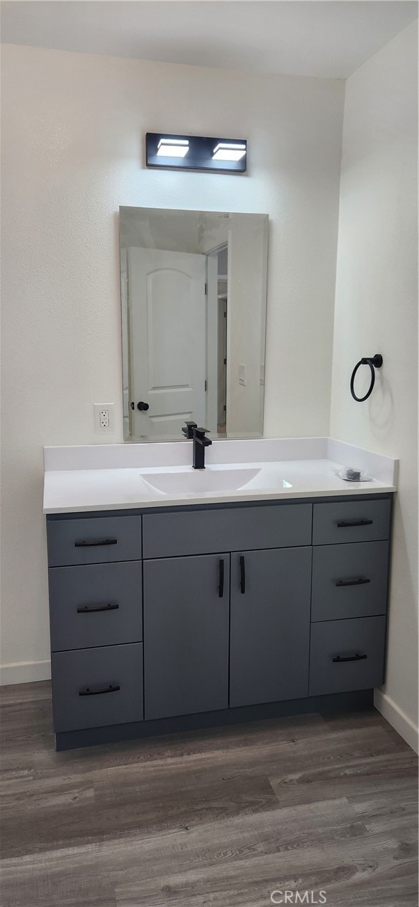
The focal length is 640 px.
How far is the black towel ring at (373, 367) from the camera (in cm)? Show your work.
Edge pixels: (376, 353), (357, 402)
True span ≈ 19.4 cm
Span in pixels = √((376 - 357)² + (402 - 353)²) = 53 px
Depth = focal length · true span / span in pixels = 640 · 19.4 / 53 = 234.3 cm
